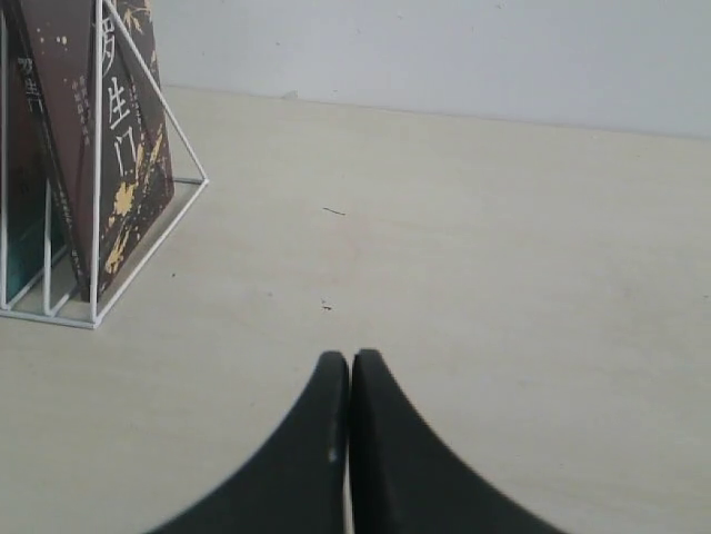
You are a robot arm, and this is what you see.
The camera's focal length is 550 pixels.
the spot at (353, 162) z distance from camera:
55.6 cm.
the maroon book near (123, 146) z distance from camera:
38.5 cm.
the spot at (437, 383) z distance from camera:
33.4 cm.
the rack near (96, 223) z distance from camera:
35.1 cm.
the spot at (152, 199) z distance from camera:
45.0 cm.
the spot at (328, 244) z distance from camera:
44.4 cm.
